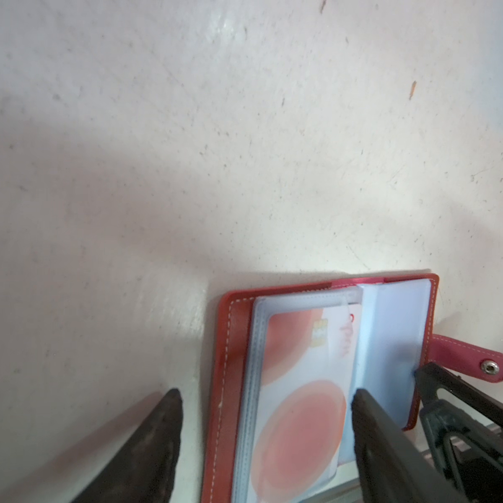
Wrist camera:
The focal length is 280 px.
Going 3.6 inches along the direction the fingers point: short of the red card holder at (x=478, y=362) still?
Answer: no
Sighting down the gripper, is the red card holder within 2 inches of that line?
Answer: no
